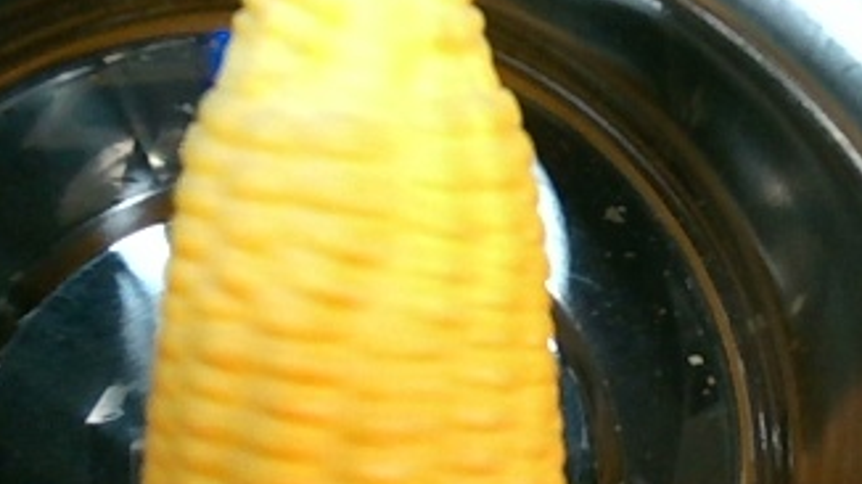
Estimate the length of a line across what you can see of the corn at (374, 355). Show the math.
Actual size ≈ 4.5 cm
Edge pixels: (157, 355), (551, 355)
Size in pixels = 551 - 157 = 394 px
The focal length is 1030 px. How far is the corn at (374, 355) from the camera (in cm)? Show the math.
Depth = focal length × actual size / size in pixels = 1030 × 4.5 / 394 = 11.8 cm
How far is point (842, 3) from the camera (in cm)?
12.0
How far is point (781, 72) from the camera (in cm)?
12.7
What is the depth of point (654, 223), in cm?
19.4
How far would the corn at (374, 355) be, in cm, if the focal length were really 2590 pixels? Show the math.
Depth = focal length × actual size / size in pixels = 2590 × 4.5 / 394 = 29.6 cm
